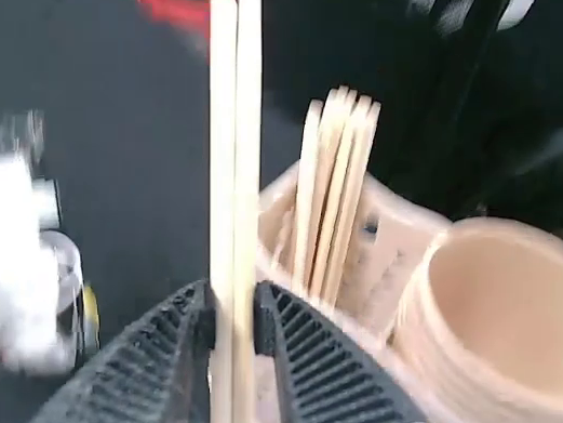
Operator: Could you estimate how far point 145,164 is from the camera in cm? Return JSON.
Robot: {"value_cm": 41.5}
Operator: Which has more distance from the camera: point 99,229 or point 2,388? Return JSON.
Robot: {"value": "point 99,229"}
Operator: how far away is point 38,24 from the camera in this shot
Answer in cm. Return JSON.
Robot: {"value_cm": 50.7}
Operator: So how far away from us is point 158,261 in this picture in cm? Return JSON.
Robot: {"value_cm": 36.0}
